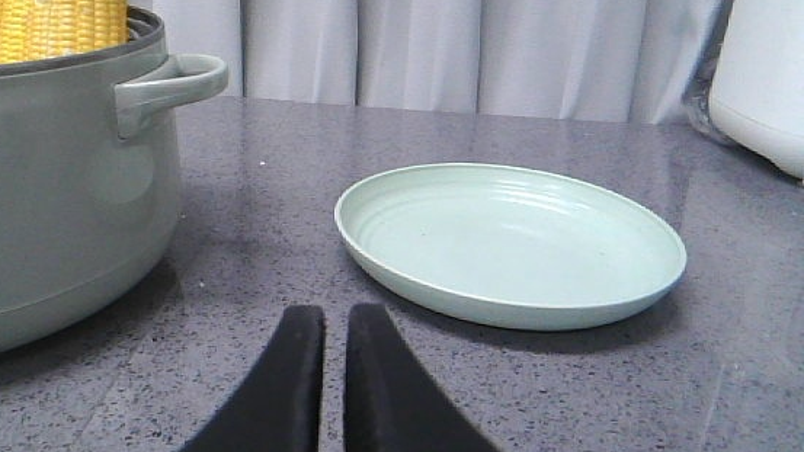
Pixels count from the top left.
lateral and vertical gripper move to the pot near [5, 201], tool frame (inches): 5.1 to the left; 1.5 down
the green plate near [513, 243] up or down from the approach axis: down
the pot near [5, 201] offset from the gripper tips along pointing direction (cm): 16.2
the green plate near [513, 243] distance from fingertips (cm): 34.4
